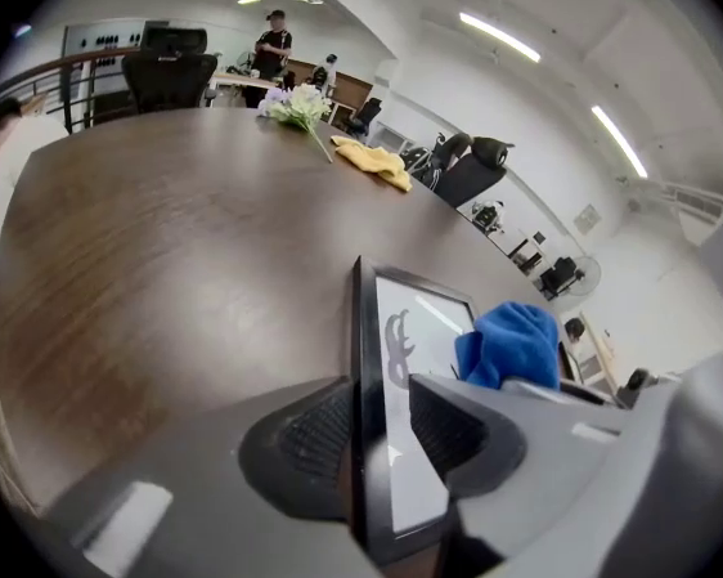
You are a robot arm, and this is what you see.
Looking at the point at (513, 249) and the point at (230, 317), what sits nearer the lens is the point at (230, 317).
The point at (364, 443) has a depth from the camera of 3.7 inches.
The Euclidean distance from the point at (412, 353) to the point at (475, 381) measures 2.0 inches.
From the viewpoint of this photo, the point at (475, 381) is 4.6 inches away.
